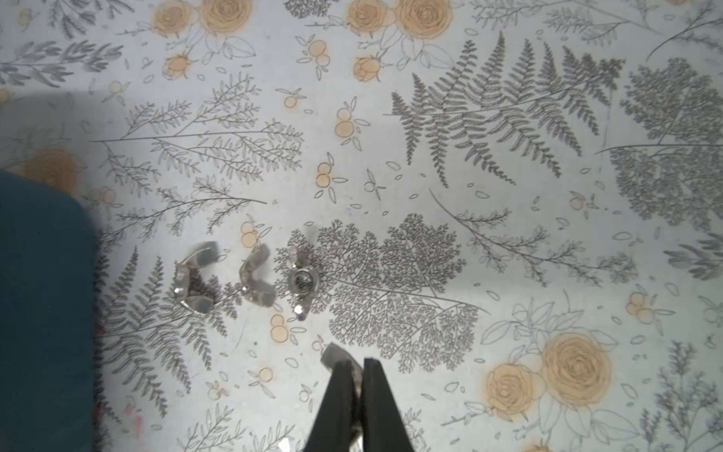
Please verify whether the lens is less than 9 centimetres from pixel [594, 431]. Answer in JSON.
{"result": false}
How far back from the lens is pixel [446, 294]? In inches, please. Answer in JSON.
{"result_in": 6.5}
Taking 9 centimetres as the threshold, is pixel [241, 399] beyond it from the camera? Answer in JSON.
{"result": true}
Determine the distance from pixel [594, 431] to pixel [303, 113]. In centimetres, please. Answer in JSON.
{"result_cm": 25.4}
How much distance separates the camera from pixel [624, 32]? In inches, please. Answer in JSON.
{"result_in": 7.1}
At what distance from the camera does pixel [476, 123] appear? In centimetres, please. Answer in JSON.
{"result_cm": 17.7}
